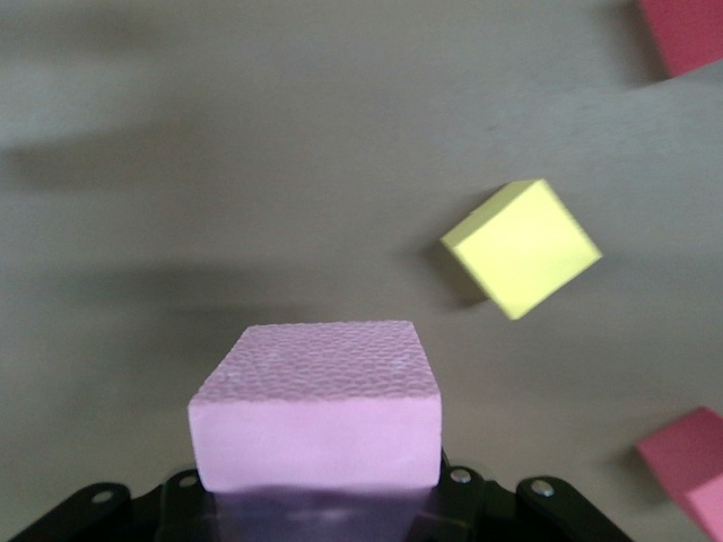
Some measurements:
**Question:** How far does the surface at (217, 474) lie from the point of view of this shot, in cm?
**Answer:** 10.5

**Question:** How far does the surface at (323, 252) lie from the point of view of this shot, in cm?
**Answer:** 32.5

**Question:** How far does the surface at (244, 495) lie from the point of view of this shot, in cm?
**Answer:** 10.5

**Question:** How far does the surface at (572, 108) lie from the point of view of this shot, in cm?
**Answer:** 30.1

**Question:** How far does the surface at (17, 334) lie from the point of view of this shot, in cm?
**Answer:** 34.5

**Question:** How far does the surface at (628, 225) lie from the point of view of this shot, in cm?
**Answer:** 31.3

